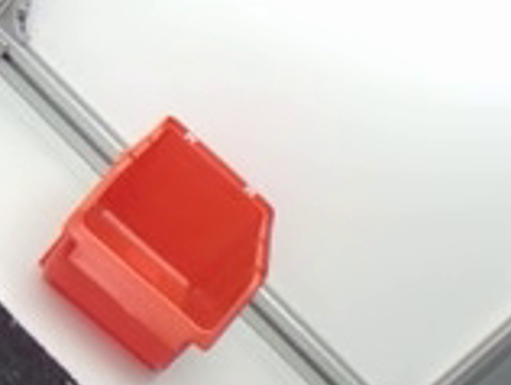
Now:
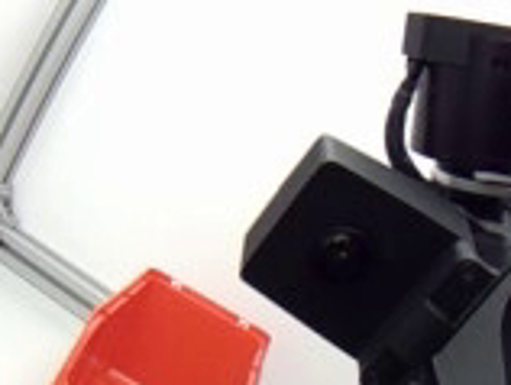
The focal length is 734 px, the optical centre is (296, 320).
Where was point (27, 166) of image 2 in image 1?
out of view
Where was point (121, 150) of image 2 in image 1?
out of view
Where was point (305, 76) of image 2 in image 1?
out of view
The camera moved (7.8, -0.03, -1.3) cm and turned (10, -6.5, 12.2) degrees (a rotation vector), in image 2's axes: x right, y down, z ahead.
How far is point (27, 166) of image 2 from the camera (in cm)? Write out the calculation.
Match in image 1: out of view, so can't triangulate
Estimated depth ≈ 88.0 cm
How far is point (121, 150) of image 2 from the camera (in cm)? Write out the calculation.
Match in image 1: out of view, so can't triangulate
Estimated depth ≈ 85.1 cm
